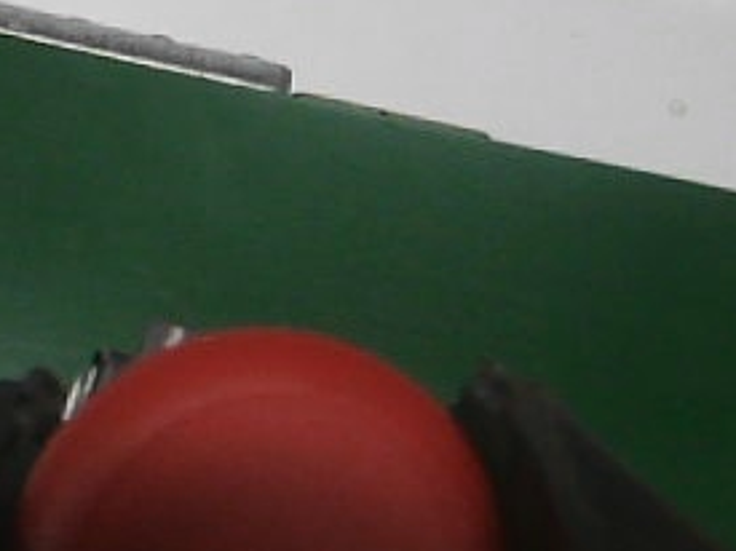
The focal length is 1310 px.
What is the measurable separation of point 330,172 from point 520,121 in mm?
97

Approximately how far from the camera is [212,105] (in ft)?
0.647

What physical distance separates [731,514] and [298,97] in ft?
0.287

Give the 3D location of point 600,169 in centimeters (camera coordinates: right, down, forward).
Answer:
(3.6, -1.7, 20.8)

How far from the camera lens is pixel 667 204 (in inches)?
8.22

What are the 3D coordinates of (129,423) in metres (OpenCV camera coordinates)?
(-0.018, 0.012, 0.102)

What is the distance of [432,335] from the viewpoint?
19.5 cm

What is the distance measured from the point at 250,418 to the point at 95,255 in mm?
92

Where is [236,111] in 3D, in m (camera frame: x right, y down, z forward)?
(-0.020, -0.025, 0.198)

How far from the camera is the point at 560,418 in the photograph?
0.111m

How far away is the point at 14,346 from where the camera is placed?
0.598 ft

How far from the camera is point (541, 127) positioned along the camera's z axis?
287 mm

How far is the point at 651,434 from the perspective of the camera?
7.82 inches

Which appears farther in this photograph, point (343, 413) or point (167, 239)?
point (167, 239)

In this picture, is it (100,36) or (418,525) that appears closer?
(418,525)

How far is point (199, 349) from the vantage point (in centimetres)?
10.9

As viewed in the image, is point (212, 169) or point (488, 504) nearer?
point (488, 504)

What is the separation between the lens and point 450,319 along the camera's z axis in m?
0.197

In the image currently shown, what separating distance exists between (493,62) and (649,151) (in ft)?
0.126

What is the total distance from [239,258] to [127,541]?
96 mm

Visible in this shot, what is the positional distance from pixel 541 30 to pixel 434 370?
0.124 metres
